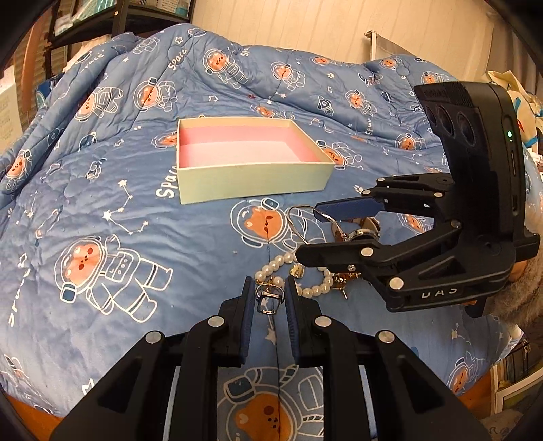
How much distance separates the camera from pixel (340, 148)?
388 mm
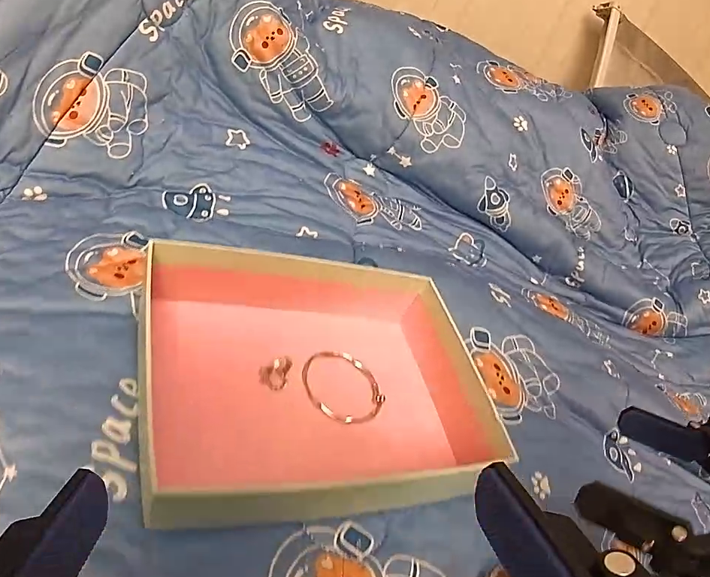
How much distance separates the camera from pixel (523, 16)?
1112 mm
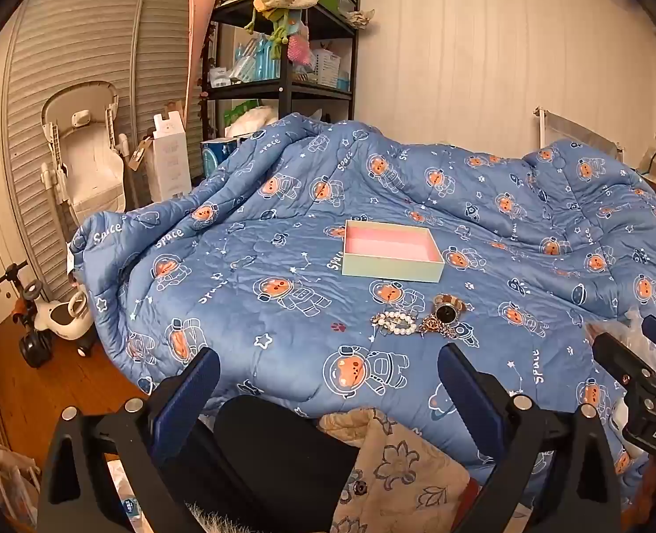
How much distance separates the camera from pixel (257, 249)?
574 mm
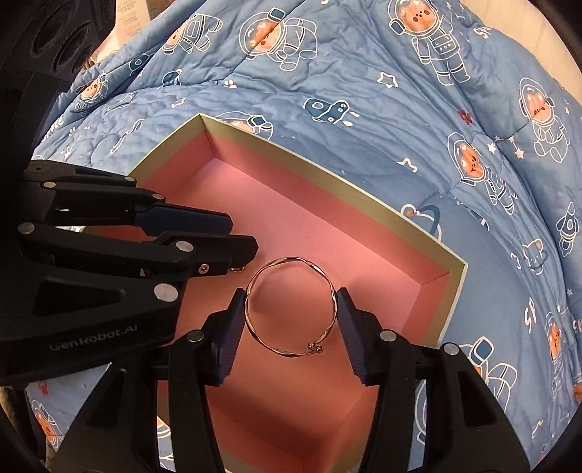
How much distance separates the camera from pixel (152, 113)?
218 mm
